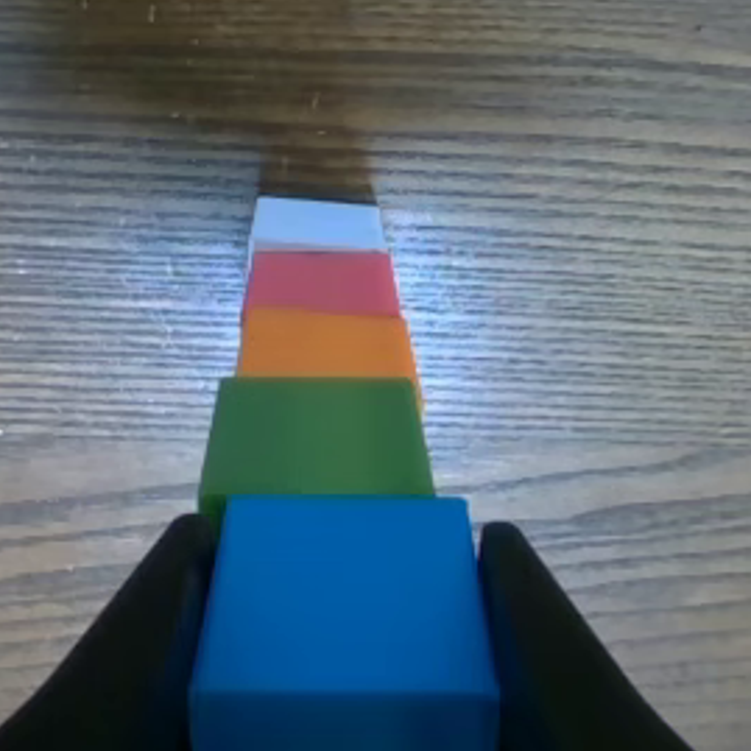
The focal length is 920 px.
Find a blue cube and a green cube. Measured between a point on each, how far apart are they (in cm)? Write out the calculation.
Blue cube: pixel (347, 685), depth: about 7.2 cm
Green cube: pixel (316, 436), depth: about 11.0 cm
Difference across the image: about 1.4 cm
Depth difference = 11.0 - 7.2 = 3.8 cm
Straight-line distance = sqrt(difference across the image^2 + depth difference^2) = sqrt(1.4^2 + 3.8^2) = 4.0 cm
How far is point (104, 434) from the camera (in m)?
0.213
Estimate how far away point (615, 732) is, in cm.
6.2
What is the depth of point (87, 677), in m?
0.066
